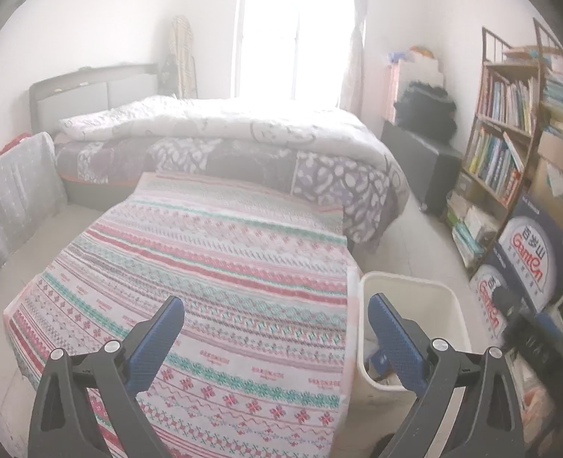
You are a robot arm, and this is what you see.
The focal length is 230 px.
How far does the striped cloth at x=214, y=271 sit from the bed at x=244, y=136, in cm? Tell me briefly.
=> Close to 48.2 cm.
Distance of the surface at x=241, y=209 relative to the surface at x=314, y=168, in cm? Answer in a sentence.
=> That's roughly 23.6 cm.
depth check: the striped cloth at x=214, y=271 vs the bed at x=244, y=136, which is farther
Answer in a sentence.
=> The bed is further away.
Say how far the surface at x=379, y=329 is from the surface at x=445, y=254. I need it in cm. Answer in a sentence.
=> I get 107.8 cm.
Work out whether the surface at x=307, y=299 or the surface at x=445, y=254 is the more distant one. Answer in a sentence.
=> The surface at x=445, y=254 is farther.
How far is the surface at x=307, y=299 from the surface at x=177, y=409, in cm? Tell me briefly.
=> approx 24.7 cm
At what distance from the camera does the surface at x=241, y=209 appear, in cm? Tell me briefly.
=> Estimated at 52.1 cm.
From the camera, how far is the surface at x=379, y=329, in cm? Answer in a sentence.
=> It's 9.6 cm away.
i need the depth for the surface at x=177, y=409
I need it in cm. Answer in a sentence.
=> It's 18.3 cm away.
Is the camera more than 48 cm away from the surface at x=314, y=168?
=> yes
